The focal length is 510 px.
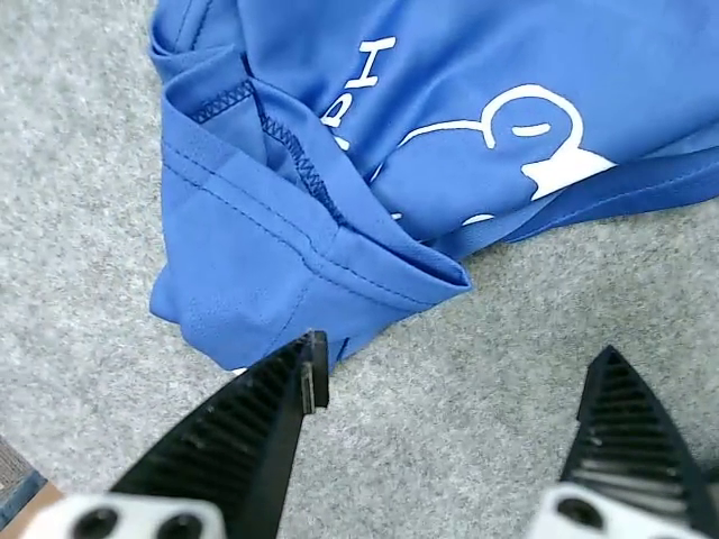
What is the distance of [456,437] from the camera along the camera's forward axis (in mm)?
223

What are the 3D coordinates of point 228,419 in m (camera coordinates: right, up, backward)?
(-0.022, -0.030, -0.097)

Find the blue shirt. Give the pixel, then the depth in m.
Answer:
(371,147), 0.168 m

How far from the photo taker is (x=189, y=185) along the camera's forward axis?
152 mm

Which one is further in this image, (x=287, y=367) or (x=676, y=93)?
(x=676, y=93)

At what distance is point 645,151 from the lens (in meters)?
0.150

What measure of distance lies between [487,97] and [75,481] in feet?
0.766

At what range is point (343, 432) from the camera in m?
0.223

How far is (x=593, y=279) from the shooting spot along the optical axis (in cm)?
20.7

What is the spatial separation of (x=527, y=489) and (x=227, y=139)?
195 mm

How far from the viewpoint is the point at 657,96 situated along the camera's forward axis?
0.144 meters

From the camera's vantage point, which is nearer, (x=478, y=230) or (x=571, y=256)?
(x=478, y=230)

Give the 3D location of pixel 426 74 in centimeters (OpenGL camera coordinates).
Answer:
(2.6, 6.1, -16.6)

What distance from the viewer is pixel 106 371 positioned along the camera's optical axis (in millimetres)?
218

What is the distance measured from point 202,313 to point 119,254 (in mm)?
75

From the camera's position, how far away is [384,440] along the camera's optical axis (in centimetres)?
22.4

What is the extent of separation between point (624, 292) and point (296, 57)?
15.7cm

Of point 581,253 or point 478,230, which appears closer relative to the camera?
point 478,230
